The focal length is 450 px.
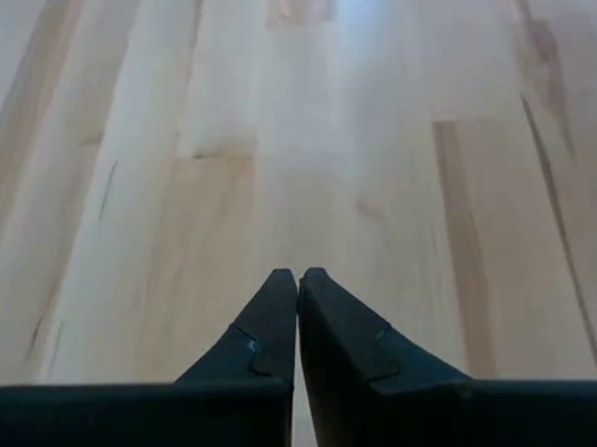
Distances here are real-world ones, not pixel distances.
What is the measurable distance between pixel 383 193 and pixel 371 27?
4.36 inches

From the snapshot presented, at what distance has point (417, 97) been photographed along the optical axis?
0.236 meters

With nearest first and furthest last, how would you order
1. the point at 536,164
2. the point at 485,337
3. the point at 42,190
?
the point at 485,337 < the point at 536,164 < the point at 42,190

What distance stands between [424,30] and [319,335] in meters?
0.226

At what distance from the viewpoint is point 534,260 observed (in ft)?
0.625

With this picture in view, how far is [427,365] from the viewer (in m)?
0.065

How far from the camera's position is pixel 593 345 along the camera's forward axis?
0.571 ft

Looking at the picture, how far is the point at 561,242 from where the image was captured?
19.3 centimetres

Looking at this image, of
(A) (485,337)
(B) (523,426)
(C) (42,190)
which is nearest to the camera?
(B) (523,426)

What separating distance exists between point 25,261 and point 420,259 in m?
0.189

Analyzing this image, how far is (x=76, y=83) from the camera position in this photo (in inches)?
10.74

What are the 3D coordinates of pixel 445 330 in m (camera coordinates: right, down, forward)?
(0.057, 0.042, 0.182)

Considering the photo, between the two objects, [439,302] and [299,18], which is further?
[299,18]

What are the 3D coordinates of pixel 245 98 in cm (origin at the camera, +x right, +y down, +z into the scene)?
(-3.0, -6.9, 25.0)

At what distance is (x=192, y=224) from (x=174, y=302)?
39 mm

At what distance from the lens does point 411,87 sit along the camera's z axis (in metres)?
0.239

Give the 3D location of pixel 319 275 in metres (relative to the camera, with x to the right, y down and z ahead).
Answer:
(0.004, 0.011, 0.099)

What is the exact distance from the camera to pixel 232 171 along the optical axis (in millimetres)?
229

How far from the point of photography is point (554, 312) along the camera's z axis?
181 millimetres

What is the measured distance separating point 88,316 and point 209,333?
0.058 meters

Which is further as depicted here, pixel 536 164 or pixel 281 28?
pixel 281 28

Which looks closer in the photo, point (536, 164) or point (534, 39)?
point (536, 164)

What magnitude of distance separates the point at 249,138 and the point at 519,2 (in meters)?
0.169
